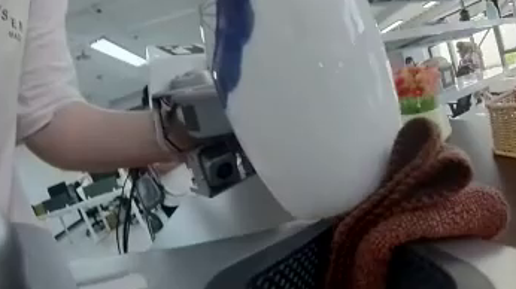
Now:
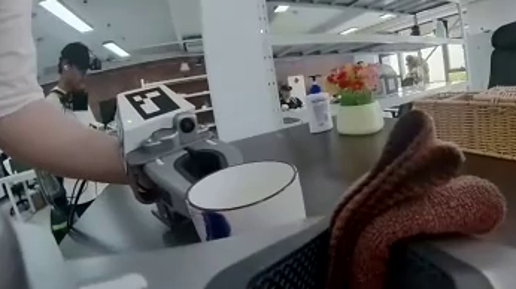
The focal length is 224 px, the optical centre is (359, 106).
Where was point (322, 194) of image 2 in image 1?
hidden
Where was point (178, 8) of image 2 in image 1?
hidden
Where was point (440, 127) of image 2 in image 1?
out of view
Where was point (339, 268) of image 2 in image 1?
on the gripper
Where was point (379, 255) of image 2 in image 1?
on the gripper
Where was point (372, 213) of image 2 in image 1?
on the gripper
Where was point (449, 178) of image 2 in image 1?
on the gripper
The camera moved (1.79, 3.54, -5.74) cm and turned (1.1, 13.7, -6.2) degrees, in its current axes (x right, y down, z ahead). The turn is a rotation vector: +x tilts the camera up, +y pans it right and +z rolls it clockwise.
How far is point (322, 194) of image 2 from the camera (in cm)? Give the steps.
Same point in image 1: hidden, so can't triangulate
Depth ≈ 30.6 cm
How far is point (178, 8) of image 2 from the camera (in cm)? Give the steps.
Same point in image 1: hidden, so can't triangulate
Depth ≈ 306.2 cm
